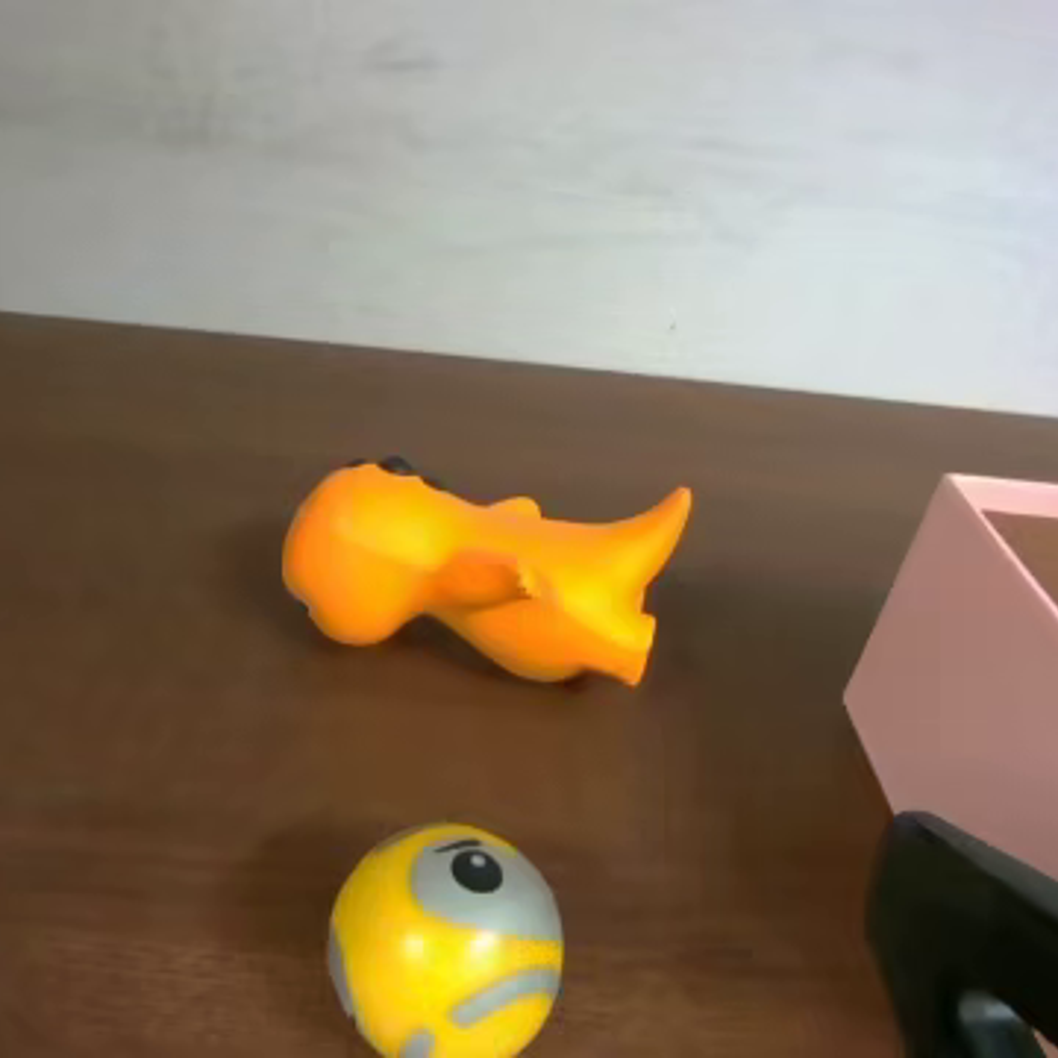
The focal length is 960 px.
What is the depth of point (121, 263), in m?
0.598
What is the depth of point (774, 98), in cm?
53.2
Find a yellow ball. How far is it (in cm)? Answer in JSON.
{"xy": [445, 936], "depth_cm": 21.7}
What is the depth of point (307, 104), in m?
0.545
